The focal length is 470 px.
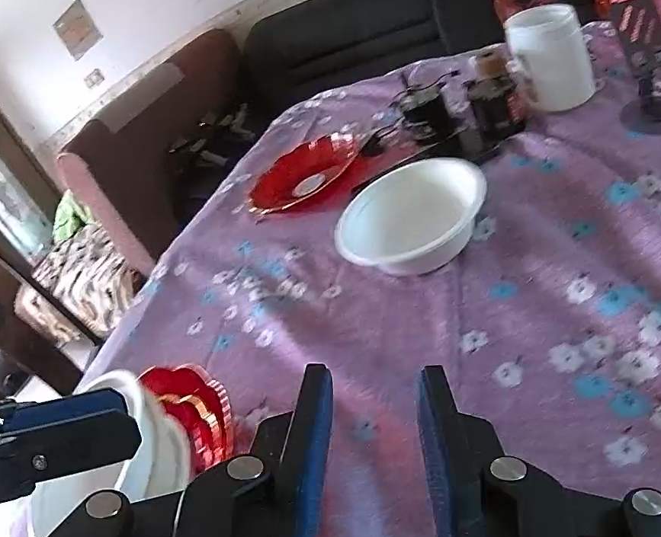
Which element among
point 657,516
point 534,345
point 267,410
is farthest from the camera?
point 267,410

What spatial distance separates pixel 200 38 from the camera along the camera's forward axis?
184.3 cm

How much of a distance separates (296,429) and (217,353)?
1.240 feet

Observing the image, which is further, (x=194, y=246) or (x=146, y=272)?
(x=146, y=272)

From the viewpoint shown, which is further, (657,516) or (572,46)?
(572,46)

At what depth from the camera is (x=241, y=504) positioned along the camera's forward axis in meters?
0.073

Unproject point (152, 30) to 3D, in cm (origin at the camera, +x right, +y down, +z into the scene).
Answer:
(-94.3, -120.8, 206.8)

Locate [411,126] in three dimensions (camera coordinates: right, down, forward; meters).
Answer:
(0.097, -0.173, 0.544)

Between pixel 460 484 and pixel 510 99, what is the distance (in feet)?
1.542

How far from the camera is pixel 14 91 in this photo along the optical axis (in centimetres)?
266.8

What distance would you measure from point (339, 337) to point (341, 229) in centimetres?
9.8

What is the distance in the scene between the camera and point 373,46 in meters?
1.553

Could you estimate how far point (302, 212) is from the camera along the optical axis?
0.567 metres

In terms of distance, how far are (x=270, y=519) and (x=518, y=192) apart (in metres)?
0.394

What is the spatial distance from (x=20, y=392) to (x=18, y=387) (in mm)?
72

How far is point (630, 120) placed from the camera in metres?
0.393

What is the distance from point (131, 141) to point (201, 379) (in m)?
1.376

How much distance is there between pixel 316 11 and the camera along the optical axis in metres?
1.600

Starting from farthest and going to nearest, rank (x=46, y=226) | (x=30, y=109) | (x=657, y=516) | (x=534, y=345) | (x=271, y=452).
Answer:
(x=46, y=226), (x=30, y=109), (x=534, y=345), (x=271, y=452), (x=657, y=516)

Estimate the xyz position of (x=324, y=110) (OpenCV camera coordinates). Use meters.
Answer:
(-0.014, -0.279, 0.800)

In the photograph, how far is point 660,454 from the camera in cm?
19.3

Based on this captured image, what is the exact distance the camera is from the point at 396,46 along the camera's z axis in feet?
4.963

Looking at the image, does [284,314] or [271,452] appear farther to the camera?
[284,314]
